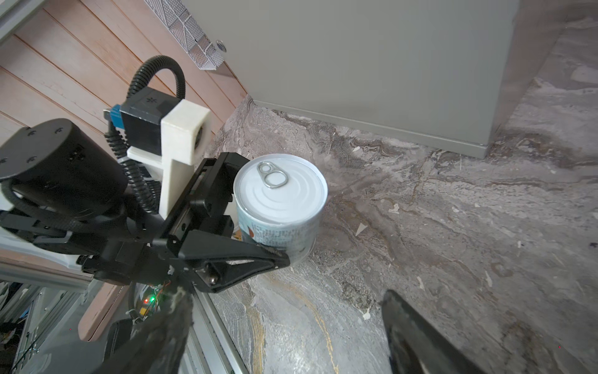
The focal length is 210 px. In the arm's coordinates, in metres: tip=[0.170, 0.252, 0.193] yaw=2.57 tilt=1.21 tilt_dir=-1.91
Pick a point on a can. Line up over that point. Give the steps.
Can: pixel (279, 200)
Spot straight below the gripper: (374, 334)
Gap right in the image: about -0.016 m
Gap up in the image: about 0.072 m
Image right, in the arm's axes = (cos(yaw), sin(yaw)) = (cos(2.57), sin(2.57)) = (-0.841, 0.541)
Image up, in the arm's axes = (-sin(yaw), cos(yaw)) = (-0.541, -0.841)
Move = gap right * image right + gap up * image up = -0.016 * (-0.841, 0.541) + 0.072 * (-0.541, -0.841) = (-0.025, -0.069) m
New position = tip + move = (0.170, 0.252) + (-0.025, -0.069) = (0.145, 0.183) m
Length of the move = sqrt((-0.025)^2 + (-0.069)^2) = 0.073 m
Already lined up (within 0.02 m)? 0.073 >= 0.02, so no
